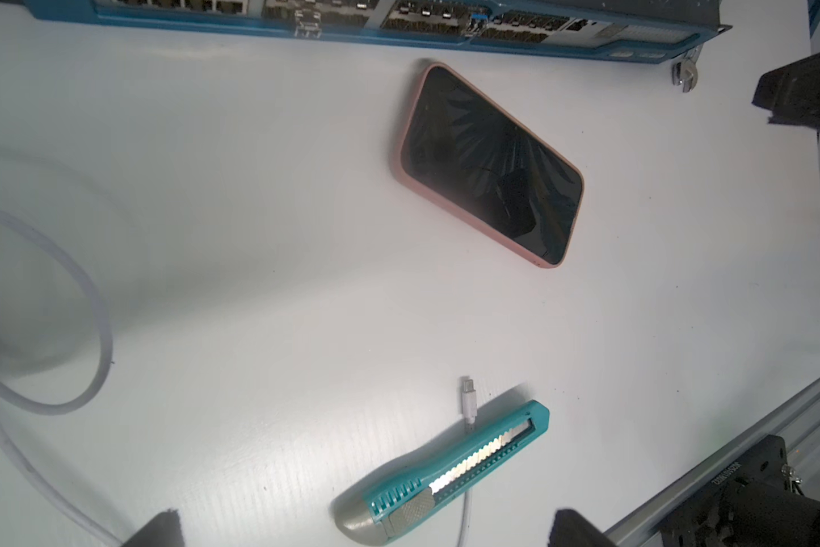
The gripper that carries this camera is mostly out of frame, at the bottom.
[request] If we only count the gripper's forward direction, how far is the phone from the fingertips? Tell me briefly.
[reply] Roughly 7.7 inches.
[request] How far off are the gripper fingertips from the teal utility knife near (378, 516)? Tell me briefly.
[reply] Around 5.7 inches to the teal utility knife.
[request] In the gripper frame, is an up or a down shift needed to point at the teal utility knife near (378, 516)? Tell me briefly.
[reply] It's down.
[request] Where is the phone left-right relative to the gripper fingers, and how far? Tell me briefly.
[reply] Roughly 2.7 inches to the right.
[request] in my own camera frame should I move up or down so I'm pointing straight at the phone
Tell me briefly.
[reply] Go up to aim at the phone.
